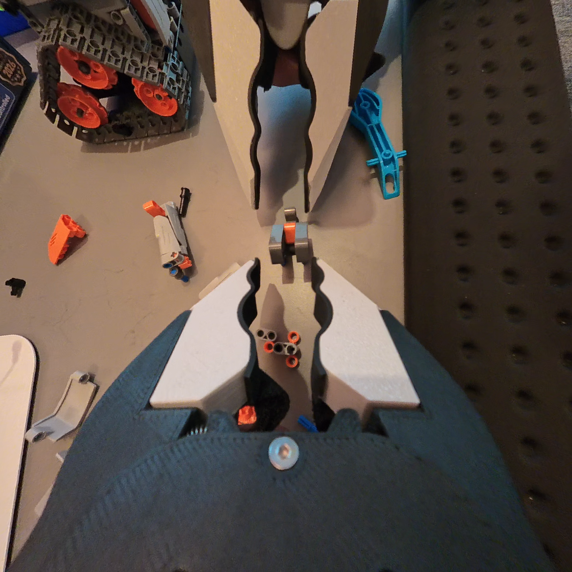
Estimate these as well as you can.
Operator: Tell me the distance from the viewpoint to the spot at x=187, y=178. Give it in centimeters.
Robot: The depth is 21.5 centimeters.
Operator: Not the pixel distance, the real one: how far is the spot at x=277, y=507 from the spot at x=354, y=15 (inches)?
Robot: Straight line: 7.3 inches.
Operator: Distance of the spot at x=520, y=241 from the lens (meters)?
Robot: Estimated at 0.139 meters.
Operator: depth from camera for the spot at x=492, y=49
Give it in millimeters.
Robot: I'd say 170 millimeters.
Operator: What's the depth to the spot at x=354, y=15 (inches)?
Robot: Depth: 4.5 inches.
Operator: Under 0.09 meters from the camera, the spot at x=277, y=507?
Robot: Yes.
